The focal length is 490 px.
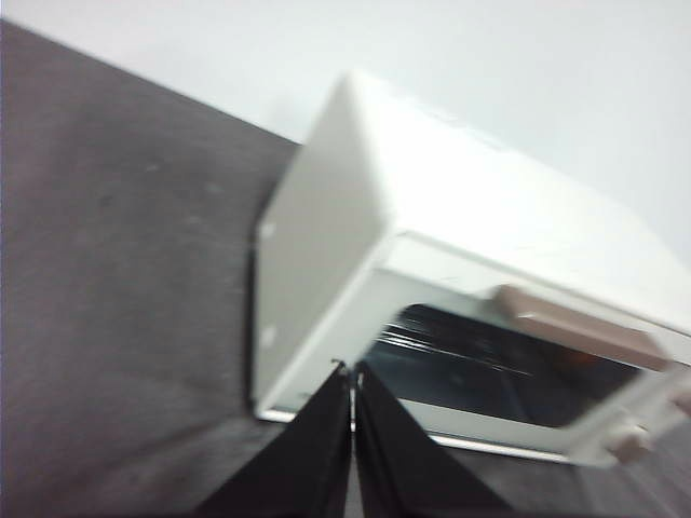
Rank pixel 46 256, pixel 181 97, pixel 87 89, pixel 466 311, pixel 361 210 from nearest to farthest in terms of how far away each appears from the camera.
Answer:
pixel 361 210 → pixel 466 311 → pixel 46 256 → pixel 87 89 → pixel 181 97

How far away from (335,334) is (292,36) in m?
0.492

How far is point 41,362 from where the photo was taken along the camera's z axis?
314 millimetres

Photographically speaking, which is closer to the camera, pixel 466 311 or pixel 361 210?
pixel 361 210

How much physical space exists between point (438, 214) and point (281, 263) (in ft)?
0.504

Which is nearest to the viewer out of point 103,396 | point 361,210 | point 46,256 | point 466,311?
point 361,210

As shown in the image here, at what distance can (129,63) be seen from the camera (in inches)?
25.44

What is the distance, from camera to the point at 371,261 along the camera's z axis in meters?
0.255

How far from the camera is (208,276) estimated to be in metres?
0.448

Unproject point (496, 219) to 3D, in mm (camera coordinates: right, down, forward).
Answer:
(88, -25, 304)

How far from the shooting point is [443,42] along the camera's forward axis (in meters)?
0.657

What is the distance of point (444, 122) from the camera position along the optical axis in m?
0.416

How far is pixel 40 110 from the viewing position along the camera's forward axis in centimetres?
50.4

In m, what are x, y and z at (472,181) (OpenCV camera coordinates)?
(0.081, -0.053, 0.334)

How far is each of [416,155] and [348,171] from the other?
0.045m

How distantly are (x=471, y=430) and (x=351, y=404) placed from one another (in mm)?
339

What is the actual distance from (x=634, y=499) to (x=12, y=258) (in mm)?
622

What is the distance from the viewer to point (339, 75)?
26.88 inches

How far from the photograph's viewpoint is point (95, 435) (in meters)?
0.299

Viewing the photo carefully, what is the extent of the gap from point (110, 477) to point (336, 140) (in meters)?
0.255

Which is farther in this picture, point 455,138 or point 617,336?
point 455,138

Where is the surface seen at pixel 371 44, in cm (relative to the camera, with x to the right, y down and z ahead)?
(2.4, -28.7, 65.6)
